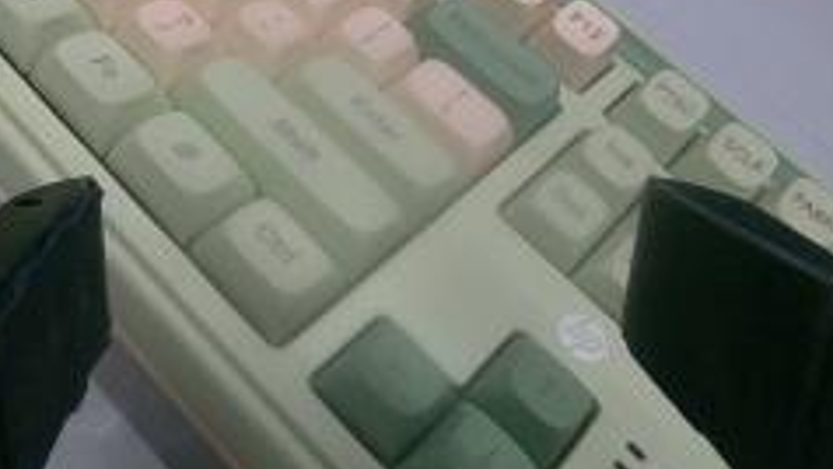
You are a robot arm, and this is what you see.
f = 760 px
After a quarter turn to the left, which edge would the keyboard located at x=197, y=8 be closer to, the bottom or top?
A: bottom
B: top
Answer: A
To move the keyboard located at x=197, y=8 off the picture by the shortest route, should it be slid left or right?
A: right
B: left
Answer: B
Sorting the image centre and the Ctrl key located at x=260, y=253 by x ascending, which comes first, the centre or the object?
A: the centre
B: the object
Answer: B
